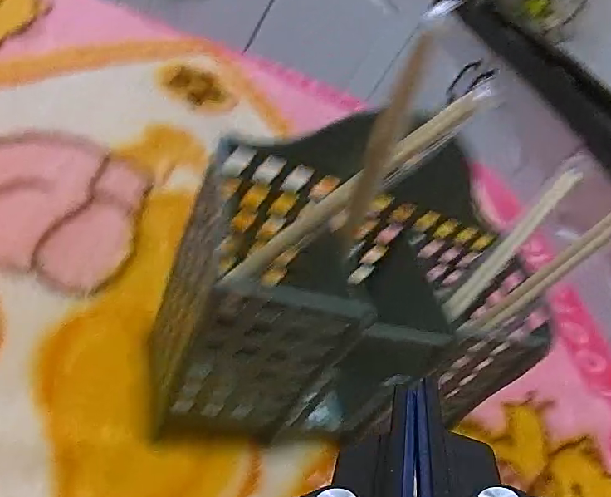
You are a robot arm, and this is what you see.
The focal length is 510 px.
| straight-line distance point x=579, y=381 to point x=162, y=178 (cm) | 42 |
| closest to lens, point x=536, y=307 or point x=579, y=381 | point x=536, y=307 |
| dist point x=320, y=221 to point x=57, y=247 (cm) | 16 |
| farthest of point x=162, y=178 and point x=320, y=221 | point x=162, y=178 |
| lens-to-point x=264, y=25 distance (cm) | 136 |
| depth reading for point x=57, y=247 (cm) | 28 |
